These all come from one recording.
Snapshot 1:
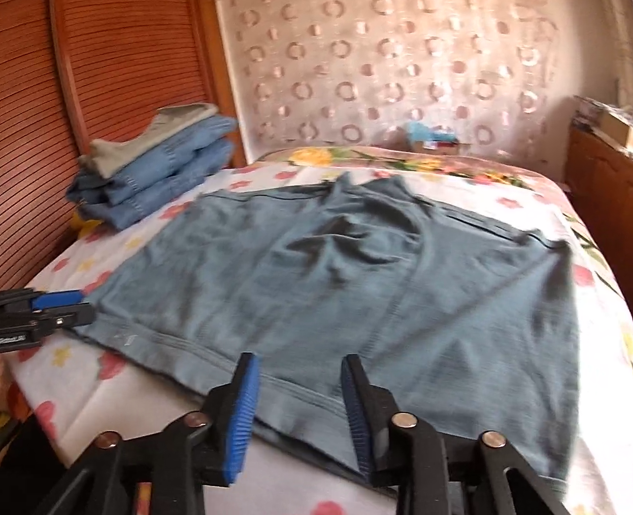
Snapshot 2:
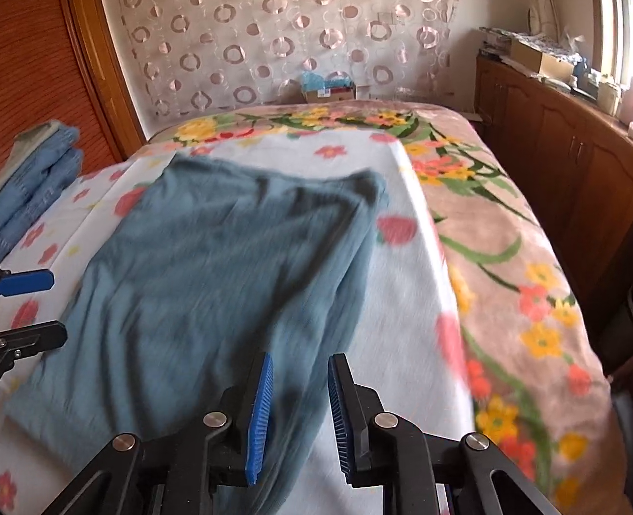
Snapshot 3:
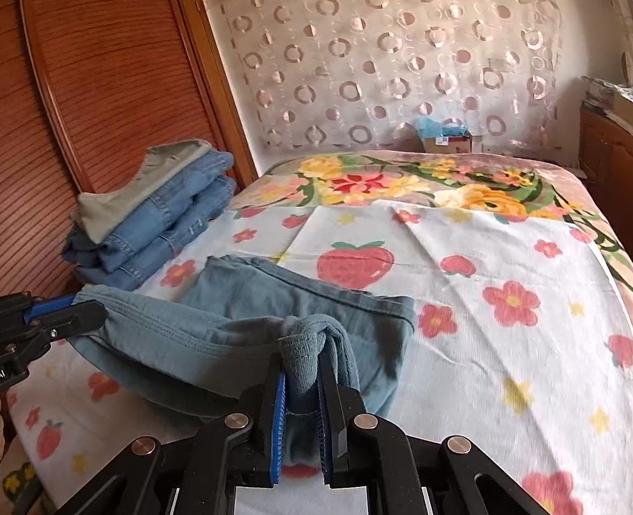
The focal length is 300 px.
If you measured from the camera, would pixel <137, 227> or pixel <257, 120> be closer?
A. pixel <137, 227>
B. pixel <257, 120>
A. pixel <137, 227>

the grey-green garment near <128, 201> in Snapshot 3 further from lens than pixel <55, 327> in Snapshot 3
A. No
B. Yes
B. Yes

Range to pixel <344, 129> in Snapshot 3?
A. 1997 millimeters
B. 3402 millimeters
A. 1997 millimeters

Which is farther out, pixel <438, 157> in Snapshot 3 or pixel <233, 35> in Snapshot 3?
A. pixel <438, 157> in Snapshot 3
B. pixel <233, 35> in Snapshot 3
B. pixel <233, 35> in Snapshot 3

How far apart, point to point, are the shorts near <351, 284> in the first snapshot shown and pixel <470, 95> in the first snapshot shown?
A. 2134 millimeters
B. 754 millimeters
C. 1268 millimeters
A. 2134 millimeters

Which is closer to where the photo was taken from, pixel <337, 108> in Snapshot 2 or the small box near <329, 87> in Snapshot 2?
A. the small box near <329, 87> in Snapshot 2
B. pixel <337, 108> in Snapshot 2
B. pixel <337, 108> in Snapshot 2

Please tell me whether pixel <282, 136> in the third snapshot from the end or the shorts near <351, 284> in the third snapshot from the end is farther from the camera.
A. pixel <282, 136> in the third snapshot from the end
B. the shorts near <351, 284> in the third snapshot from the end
A. pixel <282, 136> in the third snapshot from the end

